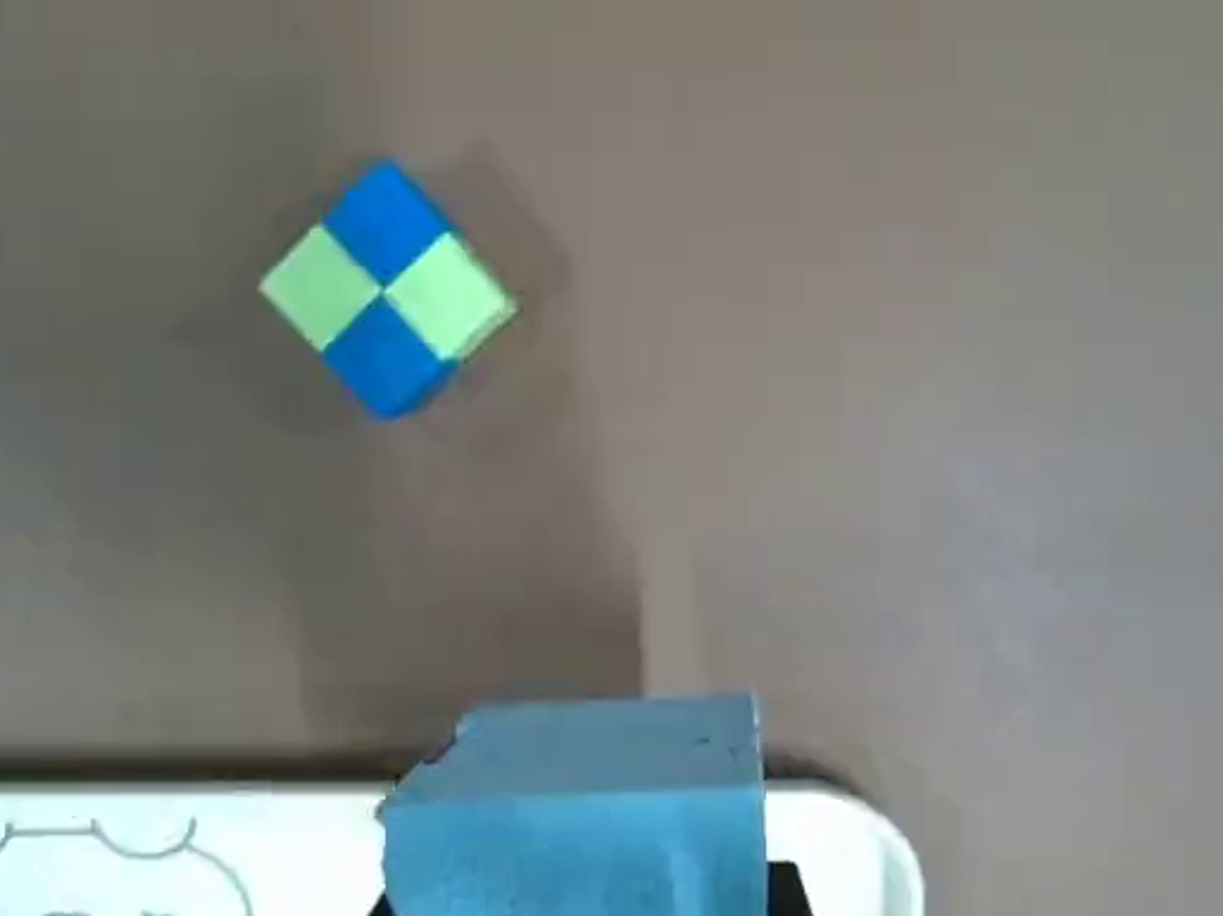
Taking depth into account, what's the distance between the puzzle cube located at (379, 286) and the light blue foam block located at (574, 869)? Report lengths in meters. 0.138 meters
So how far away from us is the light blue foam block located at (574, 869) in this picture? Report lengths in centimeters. 12.5 centimeters
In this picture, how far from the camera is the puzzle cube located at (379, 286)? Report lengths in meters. 0.201 meters
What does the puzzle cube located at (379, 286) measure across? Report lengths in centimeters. 4.0 centimeters
